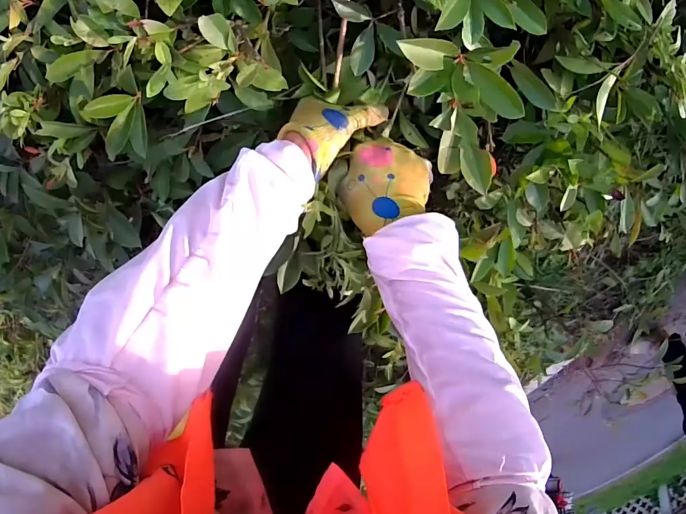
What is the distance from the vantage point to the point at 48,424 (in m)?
0.155

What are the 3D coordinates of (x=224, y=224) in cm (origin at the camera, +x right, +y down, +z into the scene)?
(-8.3, -2.2, 28.1)

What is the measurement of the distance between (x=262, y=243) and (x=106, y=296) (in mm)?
131

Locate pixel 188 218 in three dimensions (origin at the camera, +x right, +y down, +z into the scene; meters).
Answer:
(-0.111, -0.026, 0.283)

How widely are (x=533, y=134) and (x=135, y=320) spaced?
41.4 cm

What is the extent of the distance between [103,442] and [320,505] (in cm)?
29.1

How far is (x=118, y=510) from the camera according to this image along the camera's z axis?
5.75 inches

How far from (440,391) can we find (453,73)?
0.817 feet

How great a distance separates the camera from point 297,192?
34.4 centimetres

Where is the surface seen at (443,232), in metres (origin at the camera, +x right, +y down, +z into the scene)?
(0.090, -0.020, 0.362)

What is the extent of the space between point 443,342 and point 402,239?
3.73 inches

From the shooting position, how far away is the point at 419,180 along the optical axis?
0.389 m

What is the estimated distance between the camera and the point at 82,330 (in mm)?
212

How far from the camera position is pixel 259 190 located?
316mm

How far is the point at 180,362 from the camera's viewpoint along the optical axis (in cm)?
24.2

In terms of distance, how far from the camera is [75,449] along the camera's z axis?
155 mm

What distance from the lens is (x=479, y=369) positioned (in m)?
0.316
